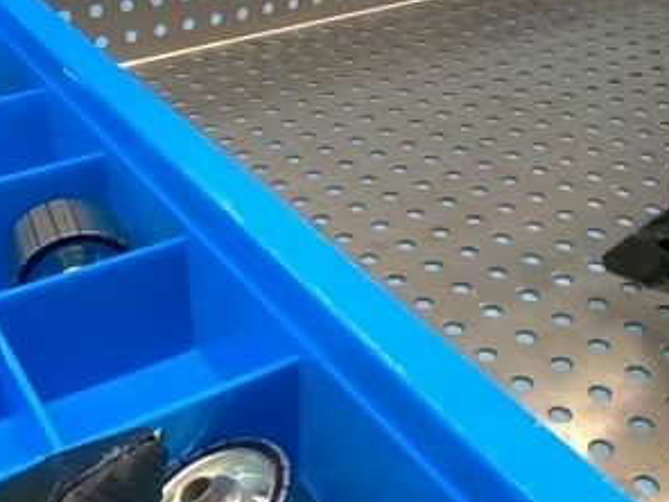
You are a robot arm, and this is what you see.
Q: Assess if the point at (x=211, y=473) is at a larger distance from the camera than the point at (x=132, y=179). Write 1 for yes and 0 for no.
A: 0
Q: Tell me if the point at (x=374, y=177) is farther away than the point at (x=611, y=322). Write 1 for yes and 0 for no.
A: 1
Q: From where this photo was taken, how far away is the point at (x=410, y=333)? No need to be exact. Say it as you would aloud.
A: sixteen centimetres
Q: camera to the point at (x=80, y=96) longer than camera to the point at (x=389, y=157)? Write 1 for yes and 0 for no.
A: 0
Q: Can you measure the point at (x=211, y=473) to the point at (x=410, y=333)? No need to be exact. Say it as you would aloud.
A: five centimetres
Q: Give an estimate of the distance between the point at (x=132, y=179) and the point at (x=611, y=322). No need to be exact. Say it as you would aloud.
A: fifteen centimetres
